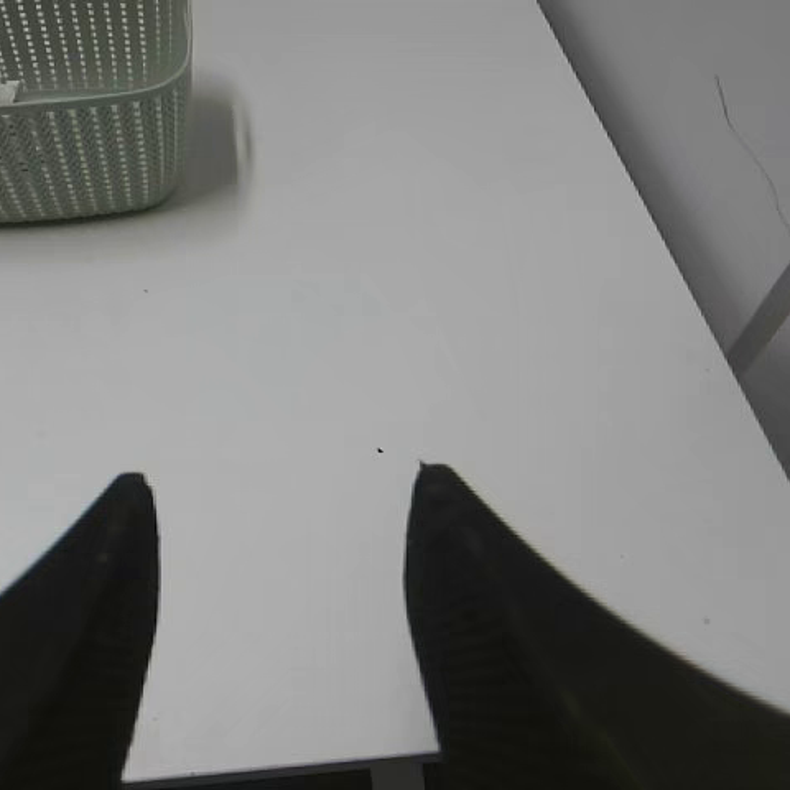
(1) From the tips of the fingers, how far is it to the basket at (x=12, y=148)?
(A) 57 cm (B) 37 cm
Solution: B
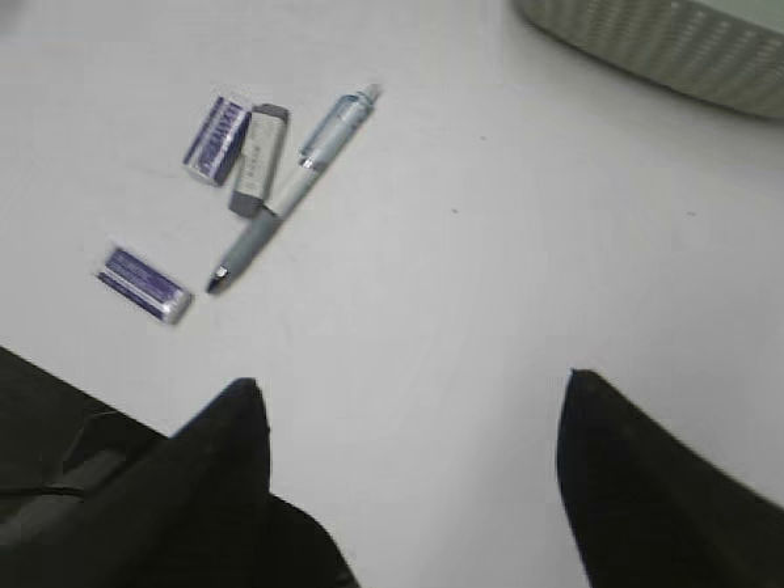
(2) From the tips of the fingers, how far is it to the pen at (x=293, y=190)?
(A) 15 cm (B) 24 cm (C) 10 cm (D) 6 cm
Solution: B
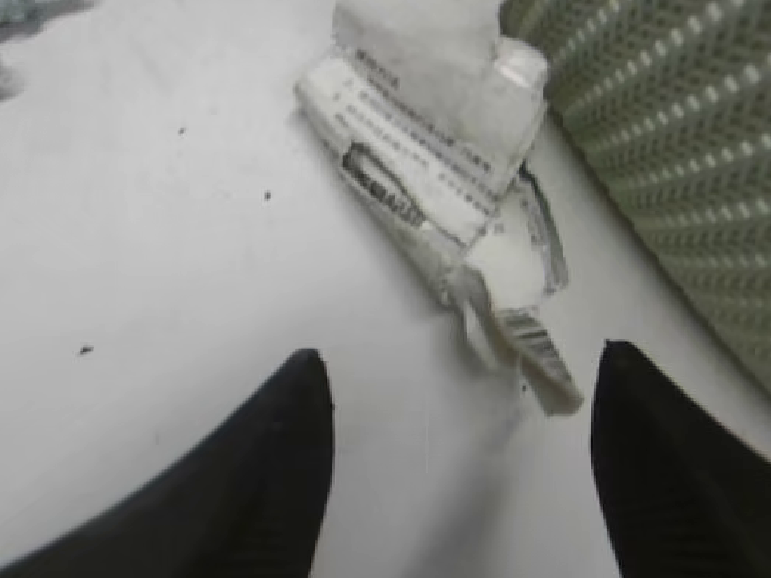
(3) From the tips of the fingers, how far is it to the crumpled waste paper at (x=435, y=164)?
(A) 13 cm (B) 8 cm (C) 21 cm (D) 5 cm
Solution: D
